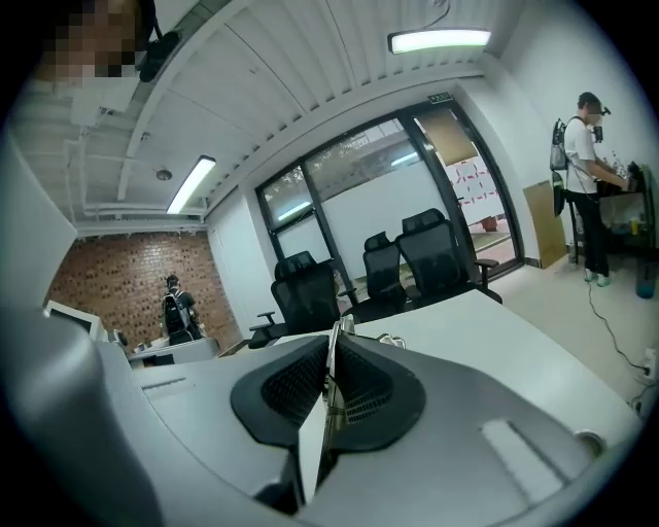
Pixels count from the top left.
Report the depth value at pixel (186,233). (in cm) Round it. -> 232 centimeters, roughly.
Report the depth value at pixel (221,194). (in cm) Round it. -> 232 centimeters, roughly.
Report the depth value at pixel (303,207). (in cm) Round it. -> 231 centimeters, roughly.
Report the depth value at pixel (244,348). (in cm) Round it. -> 252 centimeters, roughly.
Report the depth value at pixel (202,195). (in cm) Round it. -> 230 centimeters, roughly.
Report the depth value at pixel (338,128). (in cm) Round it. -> 181 centimeters, roughly.
